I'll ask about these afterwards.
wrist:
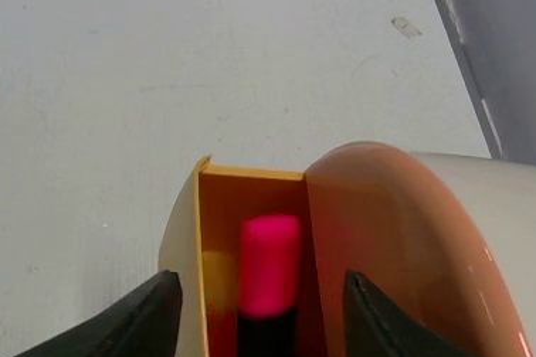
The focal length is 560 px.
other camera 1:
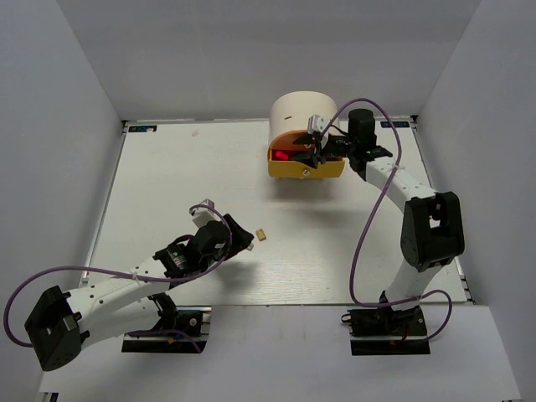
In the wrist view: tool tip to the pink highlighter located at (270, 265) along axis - 32 mm.
